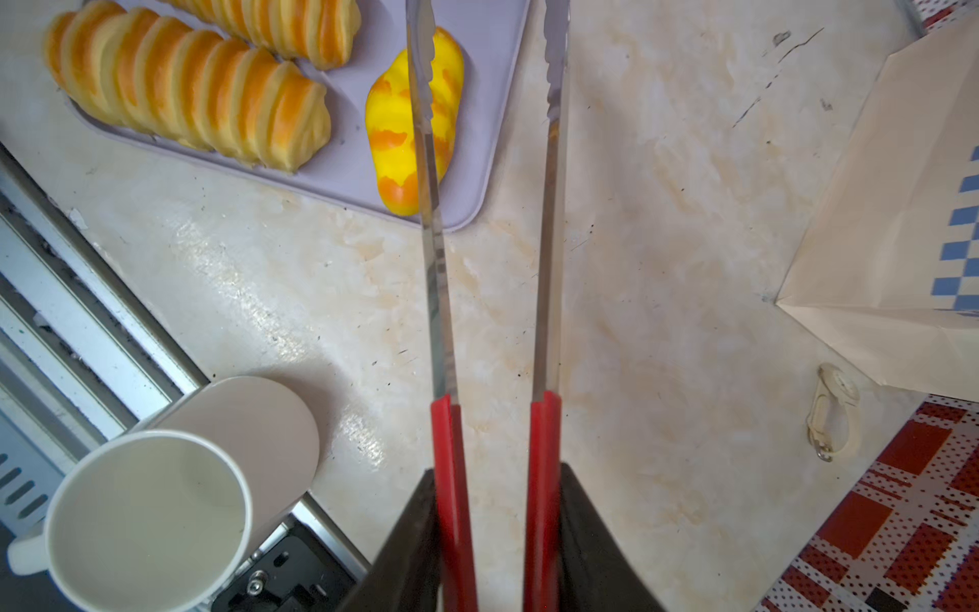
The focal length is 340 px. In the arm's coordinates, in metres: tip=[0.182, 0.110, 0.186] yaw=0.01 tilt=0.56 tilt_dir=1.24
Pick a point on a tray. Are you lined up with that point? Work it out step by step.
Tray: pixel (334, 177)
Going straight down, the gripper lands at: (446, 382)
Gap right in the picture ≈ -0.082 m
Gap up in the picture ≈ 0.142 m
Picture right, in the arm's axes = (cos(yaw), sin(yaw)) = (cos(0.01), sin(0.01)) = (1.000, 0.010)
Picture up, in the arm's axes = (-sin(yaw), cos(yaw)) = (-0.010, 1.000)
Move = gap right × picture right + gap up × picture up = -0.082 × (1.000, 0.010) + 0.142 × (-0.010, 1.000) = (-0.083, 0.141) m
Target = tip + move = (0.182, 0.110) + (-0.083, 0.141) = (0.099, 0.251) m
Length of the move = √((-0.083)² + 0.141²) = 0.164 m
Lined up (within 0.02 m)? 0.164 ≥ 0.02, so no
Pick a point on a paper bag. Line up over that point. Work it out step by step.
Paper bag: pixel (882, 281)
Going straight down, the gripper lands at: (446, 382)
Gap right in the picture ≈ 0.313 m
Gap up in the picture ≈ 0.069 m
Picture right, in the arm's axes = (cos(yaw), sin(yaw)) = (cos(0.01), sin(0.01)) = (1.000, 0.010)
Picture up, in the arm's axes = (-sin(yaw), cos(yaw)) = (-0.010, 1.000)
Move = gap right × picture right + gap up × picture up = 0.313 × (1.000, 0.010) + 0.069 × (-0.010, 1.000) = (0.312, 0.072) m
Target = tip + move = (0.182, 0.110) + (0.312, 0.072) = (0.494, 0.182) m
Length of the move = √(0.312² + 0.072²) = 0.320 m
Lined up to begin with (within 0.02 m)? 0.320 ≥ 0.02, so no
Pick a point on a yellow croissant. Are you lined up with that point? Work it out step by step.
Yellow croissant: pixel (158, 77)
Going straight down, the gripper lands at: (446, 382)
Gap right in the picture ≈ -0.166 m
Gap up in the picture ≈ 0.174 m
Picture right, in the arm's axes = (cos(yaw), sin(yaw)) = (cos(0.01), sin(0.01)) = (1.000, 0.010)
Picture up, in the arm's axes = (-sin(yaw), cos(yaw)) = (-0.010, 1.000)
Move = gap right × picture right + gap up × picture up = -0.166 × (1.000, 0.010) + 0.174 × (-0.010, 1.000) = (-0.168, 0.172) m
Target = tip + move = (0.182, 0.110) + (-0.168, 0.172) = (0.014, 0.282) m
Length of the move = √((-0.168)² + 0.172²) = 0.240 m
Lined up (within 0.02 m)? 0.240 ≥ 0.02, so no
